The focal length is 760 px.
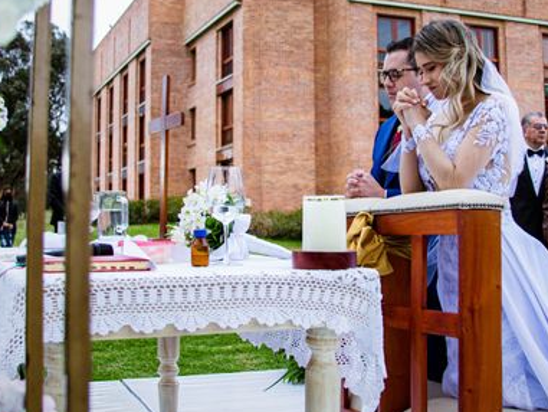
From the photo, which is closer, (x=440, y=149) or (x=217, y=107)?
(x=440, y=149)

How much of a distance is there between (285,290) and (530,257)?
3.98 feet

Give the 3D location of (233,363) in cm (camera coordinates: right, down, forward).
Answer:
(-35, 137, 671)

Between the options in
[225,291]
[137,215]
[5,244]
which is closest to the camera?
[225,291]

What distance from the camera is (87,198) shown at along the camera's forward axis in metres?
1.01

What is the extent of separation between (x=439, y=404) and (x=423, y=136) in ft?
3.60

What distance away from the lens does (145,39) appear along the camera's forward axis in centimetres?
2618

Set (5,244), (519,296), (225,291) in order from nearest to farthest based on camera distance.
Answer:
(225,291) → (519,296) → (5,244)

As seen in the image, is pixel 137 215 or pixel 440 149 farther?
pixel 137 215

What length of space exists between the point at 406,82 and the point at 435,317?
1.81 meters

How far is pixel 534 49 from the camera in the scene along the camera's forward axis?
74.2 feet

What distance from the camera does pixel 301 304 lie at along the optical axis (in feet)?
7.56

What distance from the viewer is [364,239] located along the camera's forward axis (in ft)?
9.82

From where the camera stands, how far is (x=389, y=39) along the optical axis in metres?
21.4

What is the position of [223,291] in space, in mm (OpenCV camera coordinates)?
(-146, 248, 2230)

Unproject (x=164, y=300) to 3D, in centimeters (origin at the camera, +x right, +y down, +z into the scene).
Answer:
(-31, 26, 216)

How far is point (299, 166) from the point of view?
69.2ft

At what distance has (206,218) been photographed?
3.09 meters

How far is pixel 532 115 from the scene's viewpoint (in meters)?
6.80

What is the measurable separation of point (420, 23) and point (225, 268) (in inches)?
794

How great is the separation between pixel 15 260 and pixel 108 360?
15.5ft

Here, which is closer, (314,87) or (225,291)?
(225,291)

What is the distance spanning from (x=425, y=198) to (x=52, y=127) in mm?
1674
